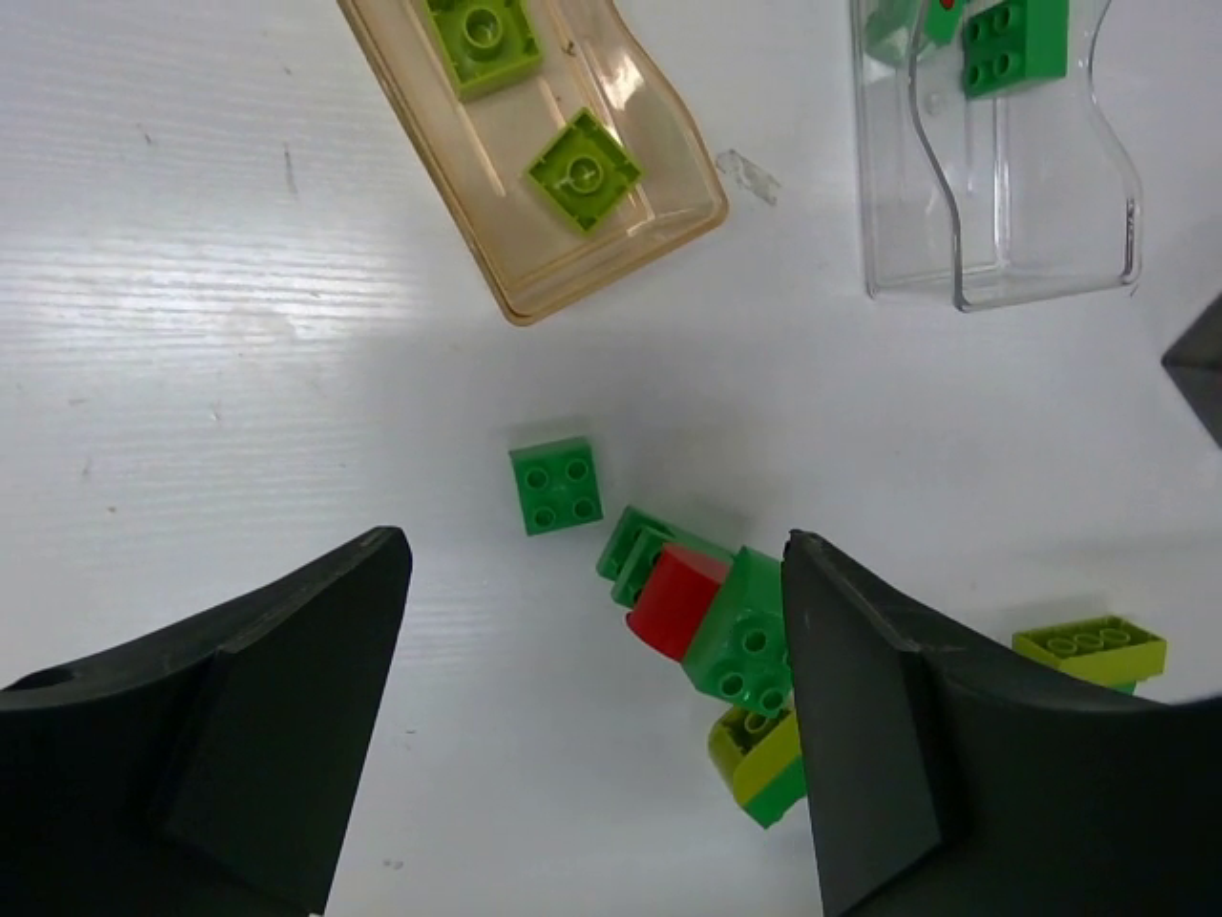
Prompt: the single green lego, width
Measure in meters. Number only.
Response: 0.031

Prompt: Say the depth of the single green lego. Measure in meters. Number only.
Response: 0.294

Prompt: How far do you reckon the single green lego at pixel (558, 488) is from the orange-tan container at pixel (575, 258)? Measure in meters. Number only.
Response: 0.090

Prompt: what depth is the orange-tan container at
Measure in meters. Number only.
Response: 0.296

